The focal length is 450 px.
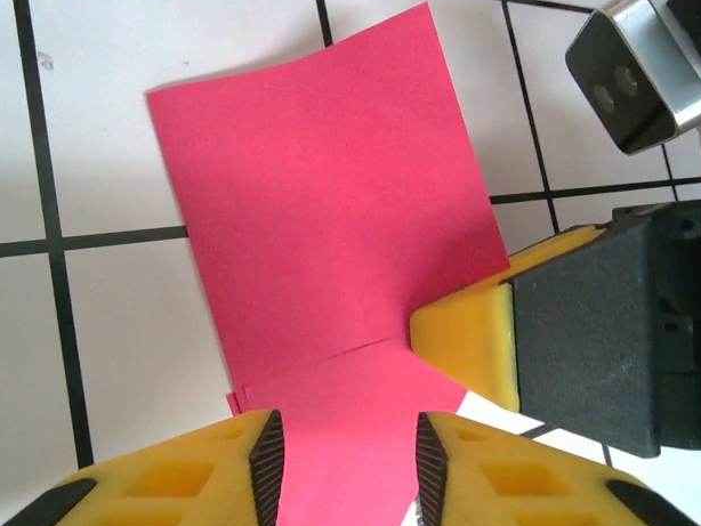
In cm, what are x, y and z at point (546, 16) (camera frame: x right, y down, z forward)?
(10.1, -12.7, 23.3)

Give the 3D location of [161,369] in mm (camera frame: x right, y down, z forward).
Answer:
(-57, 32, 133)

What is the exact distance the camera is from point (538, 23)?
0.23 m

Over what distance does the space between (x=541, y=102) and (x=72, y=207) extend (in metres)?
0.21

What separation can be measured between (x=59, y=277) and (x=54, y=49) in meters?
0.07

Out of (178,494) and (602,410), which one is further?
(602,410)

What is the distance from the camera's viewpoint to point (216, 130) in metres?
0.15

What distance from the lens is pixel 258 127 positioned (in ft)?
0.51

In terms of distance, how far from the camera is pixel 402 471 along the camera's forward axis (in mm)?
159

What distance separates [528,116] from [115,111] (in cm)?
17.6

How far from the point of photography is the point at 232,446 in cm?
7.4

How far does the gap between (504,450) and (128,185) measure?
126 millimetres

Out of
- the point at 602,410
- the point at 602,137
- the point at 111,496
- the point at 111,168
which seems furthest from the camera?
the point at 602,137

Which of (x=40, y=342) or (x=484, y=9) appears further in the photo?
(x=484, y=9)

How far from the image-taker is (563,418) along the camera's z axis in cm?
11.6

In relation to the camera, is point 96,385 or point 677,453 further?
point 677,453

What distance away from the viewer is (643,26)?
0.384ft

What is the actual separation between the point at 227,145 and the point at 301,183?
0.091ft

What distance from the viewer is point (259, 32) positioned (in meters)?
0.16

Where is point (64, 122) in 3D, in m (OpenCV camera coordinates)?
(-0.085, -0.042, 0.133)

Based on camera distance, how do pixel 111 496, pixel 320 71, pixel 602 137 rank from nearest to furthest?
1. pixel 111 496
2. pixel 320 71
3. pixel 602 137

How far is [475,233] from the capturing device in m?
0.17
